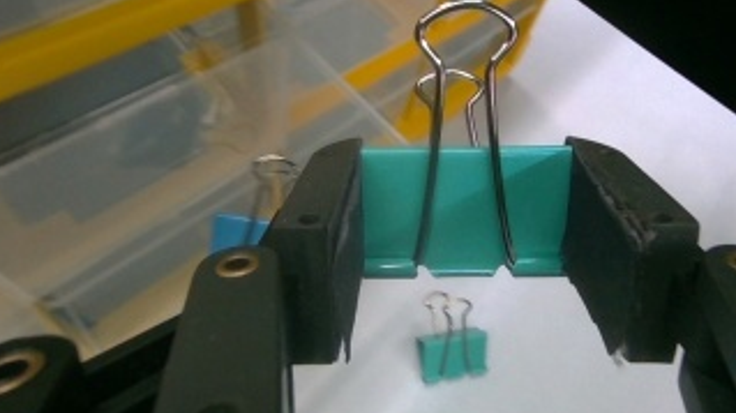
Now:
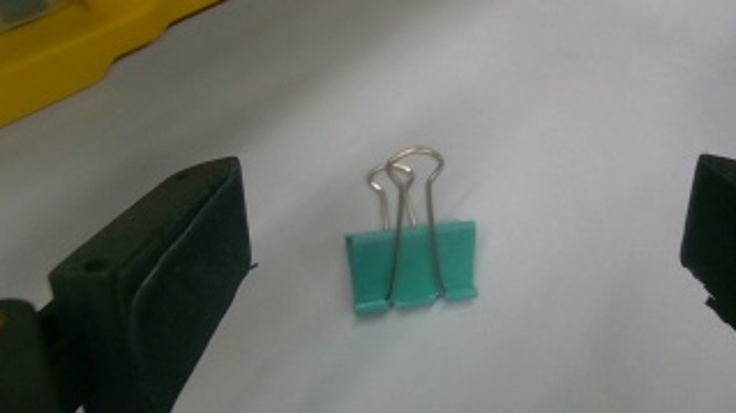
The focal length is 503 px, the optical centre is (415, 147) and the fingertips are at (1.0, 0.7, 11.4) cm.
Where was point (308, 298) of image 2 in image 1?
[397, 373]
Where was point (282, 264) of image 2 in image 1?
[383, 353]
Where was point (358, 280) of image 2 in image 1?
[424, 364]
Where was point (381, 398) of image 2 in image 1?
out of view
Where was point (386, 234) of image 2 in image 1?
[440, 341]
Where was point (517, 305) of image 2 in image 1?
[509, 377]
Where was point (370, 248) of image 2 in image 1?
[431, 348]
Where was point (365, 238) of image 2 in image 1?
[429, 343]
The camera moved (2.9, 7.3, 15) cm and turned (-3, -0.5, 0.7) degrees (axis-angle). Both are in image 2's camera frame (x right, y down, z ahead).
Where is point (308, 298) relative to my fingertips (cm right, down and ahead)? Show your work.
Same point in image 1: (397, 373)
Lens distortion: small
With the camera's turn undone = (397, 373) rotated by (3, 0.5, -0.7) degrees = (404, 342)
Disparity in x = 404 - 308 = 96 px
Pixels from centre = 404 - 415 = -11 px
Depth = (focal length * move right - pixels from centre * move ahead) / disparity = (503 * 2.9 - (-11) * 15) / 96 = (1458.7 - (-165)) / 96 = 1623.7 / 96 = 16.9 cm
Right of the camera = (x - centre x) * depth / focal length = (308 - 415) * 16.9 / 503 = -3.6 cm
Down from the camera = (y - centre y) * depth / focal length = (298 - 147) * 16.9 / 503 = 5.1 cm
From the fingertips = (right, down, depth) - fingertips = (-3.6, 5.1, 16.9) - (1.0, 0.7, 11.4) = (-4.6, 4.4, 5.5) cm
Would the fingertips close on that exact spot? no
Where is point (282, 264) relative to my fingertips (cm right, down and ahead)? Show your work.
Same point in image 1: (383, 353)
Lens distortion: small
With the camera's turn undone = (383, 353) rotated by (3, 0.5, -0.7) degrees = (390, 323)
Disparity in x = 390 - 282 = 108 px
Pixels from centre = 390 - 415 = -25 px
Depth = (focal length * move right - pixels from centre * move ahead) / disparity = (503 * 2.9 - (-25) * 15) / 108 = (1458.7 - (-375)) / 108 = 1833.7 / 108 = 17.0 cm
Right of the camera = (x - centre x) * depth / focal length = (282 - 415) * 17.0 / 503 = -4.5 cm
Down from the camera = (y - centre y) * depth / focal length = (264 - 147) * 17.0 / 503 = 4.0 cm
From the fingertips = (right, down, depth) - fingertips = (-4.5, 4.0, 17.0) - (1.0, 0.7, 11.4) = (-5.5, 3.3, 5.6) cm
Would the fingertips close on that exact spot? no
